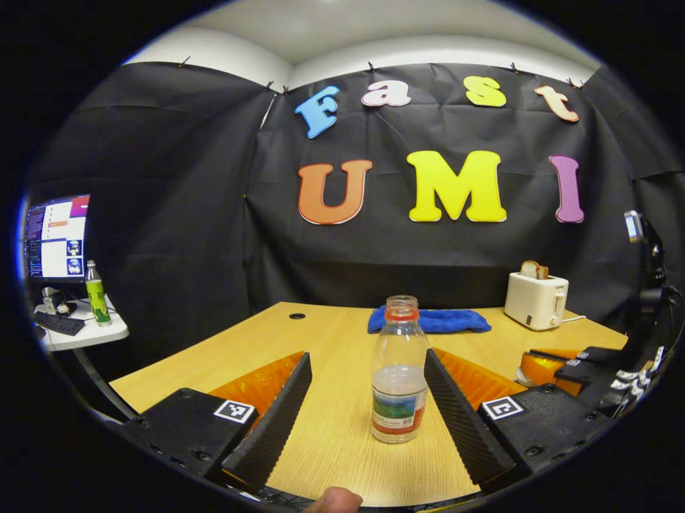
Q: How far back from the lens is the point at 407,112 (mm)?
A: 729 millimetres
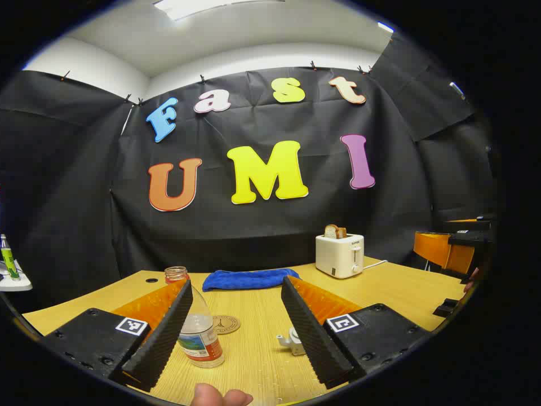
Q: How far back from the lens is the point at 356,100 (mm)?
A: 798 millimetres
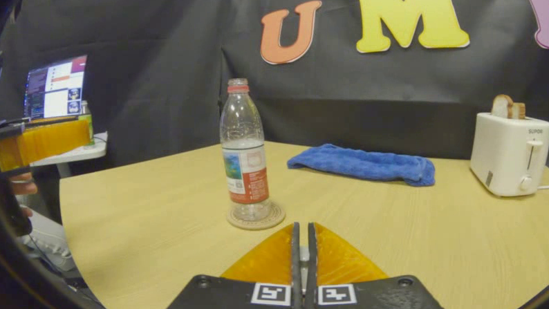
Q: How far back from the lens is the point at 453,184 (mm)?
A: 339 millimetres
